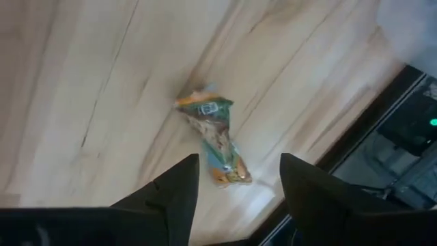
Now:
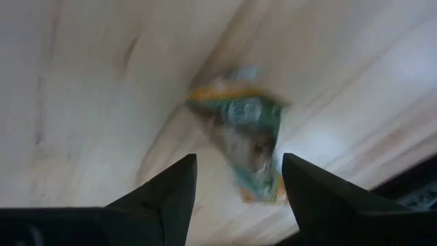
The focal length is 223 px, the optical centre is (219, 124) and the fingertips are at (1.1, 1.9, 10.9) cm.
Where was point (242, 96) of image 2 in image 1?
[208, 101]
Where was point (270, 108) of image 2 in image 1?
[222, 105]
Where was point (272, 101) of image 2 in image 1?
[224, 102]
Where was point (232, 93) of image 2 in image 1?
[202, 100]
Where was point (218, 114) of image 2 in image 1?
[195, 113]
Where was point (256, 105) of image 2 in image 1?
[215, 104]
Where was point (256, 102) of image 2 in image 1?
[216, 103]
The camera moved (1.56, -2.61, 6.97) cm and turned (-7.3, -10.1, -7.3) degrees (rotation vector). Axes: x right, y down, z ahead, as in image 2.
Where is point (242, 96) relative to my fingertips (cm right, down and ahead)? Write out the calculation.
Match in image 1: (208, 101)
Lens distortion: small
Without the rotation = (208, 101) rotated by (7.3, 10.1, 7.3) degrees = (253, 73)
Parallax in y = 73 - 96 = -23 px
Pixels from centre = 73 - 124 = -51 px
Depth = (focal length · move down - pixels from centre · move ahead) / parallax = (223 · (-2.61) - (-51) · 6.97) / (-23) = (-582.03 - (-355.47)) / (-23) = -226.56 / (-23) = 9.9 cm
Right of the camera = (x - centre x) · depth / focal length = (242 - 219) · 9.9 / 223 = 1.0 cm
Down from the camera = (y - centre y) · depth / focal length = (96 - 124) · 9.9 / 223 = -1.2 cm
From the fingertips = (right, down, depth) - fingertips = (1.0, -1.2, 9.9) - (1.1, 1.9, 10.9) = (-0.1, -3.1, -1.0) cm
Between the fingers? no
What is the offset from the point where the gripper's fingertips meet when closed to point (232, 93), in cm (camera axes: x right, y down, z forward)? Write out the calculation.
Match in image 1: (202, 100)
Lens distortion: small
Without the rotation = (202, 100) rotated by (7.3, 10.1, 7.3) degrees = (247, 71)
Parallax in y = 71 - 93 = -22 px
Pixels from centre = 71 - 124 = -53 px
Depth = (focal length · move down - pixels from centre · move ahead) / parallax = (223 · (-2.61) - (-53) · 6.97) / (-22) = (-582.03 - (-369.41)) / (-22) = -212.62 / (-22) = 9.7 cm
Right of the camera = (x - centre x) · depth / focal length = (232 - 219) · 9.7 / 223 = 0.6 cm
Down from the camera = (y - centre y) · depth / focal length = (93 - 124) · 9.7 / 223 = -1.3 cm
From the fingertips = (right, down, depth) - fingertips = (0.6, -1.3, 9.7) - (1.1, 1.9, 10.9) = (-0.5, -3.2, -1.2) cm
Between the fingers? no
